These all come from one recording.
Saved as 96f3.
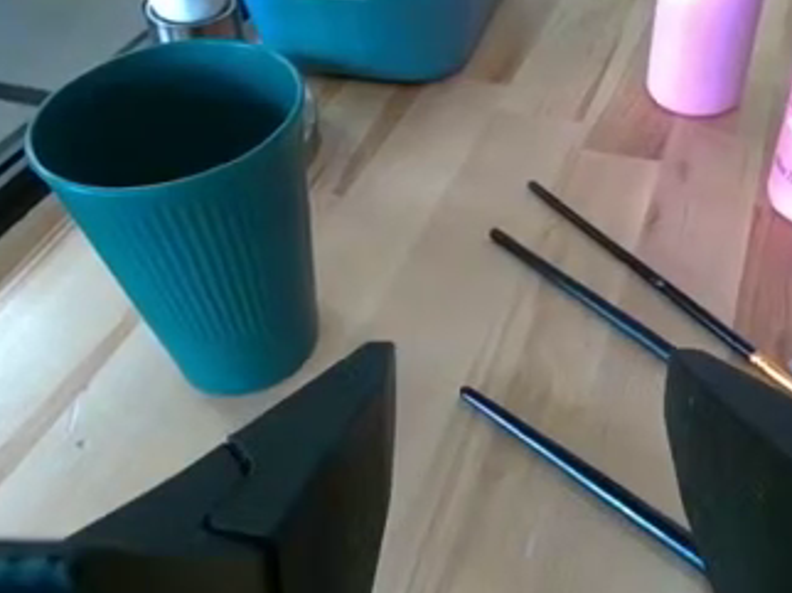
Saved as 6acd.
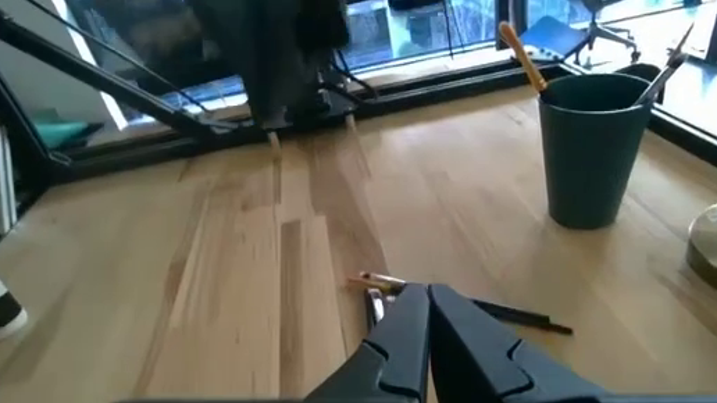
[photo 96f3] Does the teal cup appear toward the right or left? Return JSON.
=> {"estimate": "left"}
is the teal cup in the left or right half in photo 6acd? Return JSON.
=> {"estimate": "right"}
